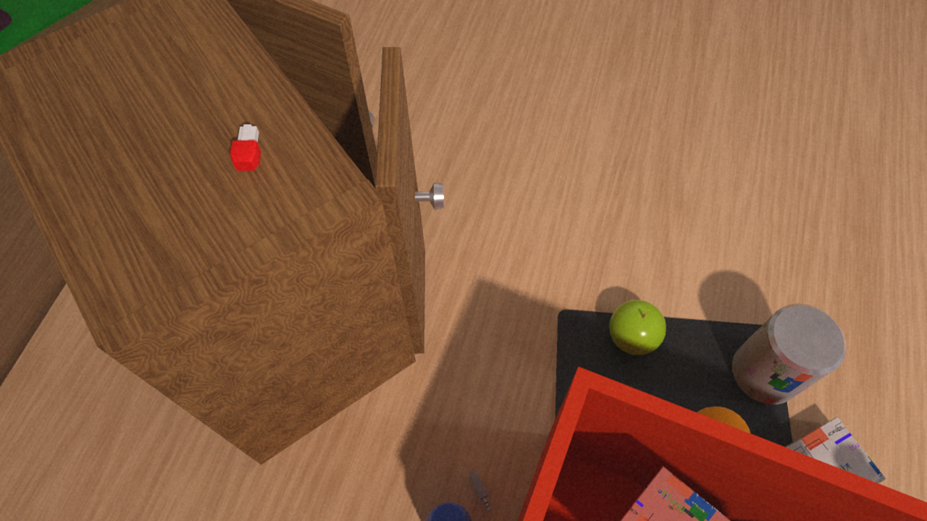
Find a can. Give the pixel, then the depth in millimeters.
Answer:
(789,354), 641 millimeters

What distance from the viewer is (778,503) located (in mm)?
566

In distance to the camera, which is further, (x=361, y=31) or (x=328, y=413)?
(x=361, y=31)

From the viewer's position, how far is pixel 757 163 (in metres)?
0.88

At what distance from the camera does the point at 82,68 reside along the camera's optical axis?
20.30 inches

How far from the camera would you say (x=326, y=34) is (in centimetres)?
55.4

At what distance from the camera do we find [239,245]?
1.448 ft

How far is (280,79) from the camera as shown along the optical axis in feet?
1.67

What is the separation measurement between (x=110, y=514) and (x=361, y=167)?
0.44m

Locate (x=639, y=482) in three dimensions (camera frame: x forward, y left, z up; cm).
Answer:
(68.4, -17.9, -22.6)

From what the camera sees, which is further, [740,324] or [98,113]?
[740,324]

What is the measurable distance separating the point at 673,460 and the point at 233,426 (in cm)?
38.5

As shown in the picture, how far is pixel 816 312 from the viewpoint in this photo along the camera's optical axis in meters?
0.66

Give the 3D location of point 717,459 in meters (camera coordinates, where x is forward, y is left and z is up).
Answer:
(0.535, -0.202, -0.159)

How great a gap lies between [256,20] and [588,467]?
1.762 feet

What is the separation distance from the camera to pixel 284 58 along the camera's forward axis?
615 millimetres

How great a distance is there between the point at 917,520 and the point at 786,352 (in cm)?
19.3

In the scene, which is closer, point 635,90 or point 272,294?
point 272,294
